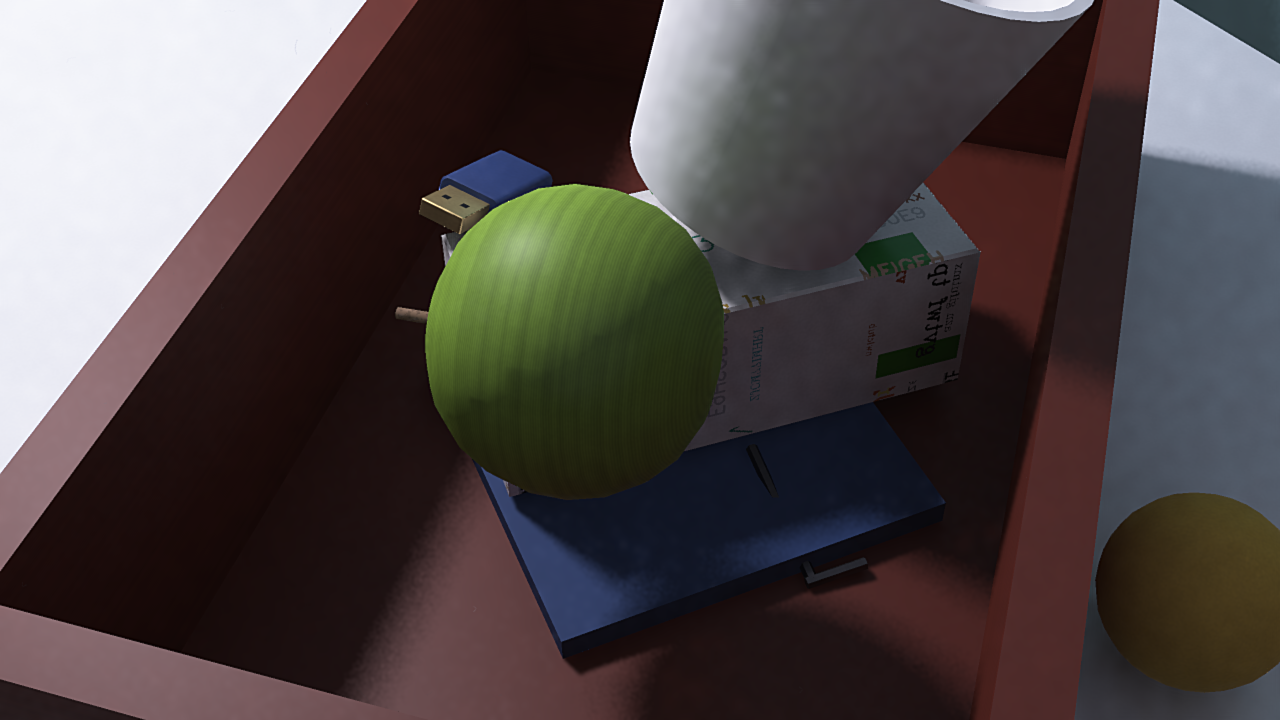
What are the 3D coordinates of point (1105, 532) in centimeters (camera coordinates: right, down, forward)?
(11.3, 4.2, 36.8)

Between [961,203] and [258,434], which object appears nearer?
[258,434]

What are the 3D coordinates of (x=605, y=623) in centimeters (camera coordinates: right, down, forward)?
(-0.8, 5.9, 34.0)

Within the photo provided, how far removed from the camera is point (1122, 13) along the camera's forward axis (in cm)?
39.1

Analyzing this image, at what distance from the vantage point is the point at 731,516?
1.183 feet

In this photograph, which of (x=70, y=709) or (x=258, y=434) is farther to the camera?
(x=258, y=434)

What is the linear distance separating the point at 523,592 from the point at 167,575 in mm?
80

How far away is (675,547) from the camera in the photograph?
35.5cm

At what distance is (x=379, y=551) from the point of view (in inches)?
14.32

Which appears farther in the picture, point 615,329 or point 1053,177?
point 1053,177

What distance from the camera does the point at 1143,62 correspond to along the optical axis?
0.38 meters

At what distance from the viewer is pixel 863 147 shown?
311 mm

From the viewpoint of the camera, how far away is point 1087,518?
0.907 feet

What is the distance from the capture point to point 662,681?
337 millimetres

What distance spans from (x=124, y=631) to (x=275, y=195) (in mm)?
101

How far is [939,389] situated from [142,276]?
8.97 inches

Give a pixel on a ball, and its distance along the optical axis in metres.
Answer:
(1193, 592), 0.310 metres

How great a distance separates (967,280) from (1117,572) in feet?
0.27
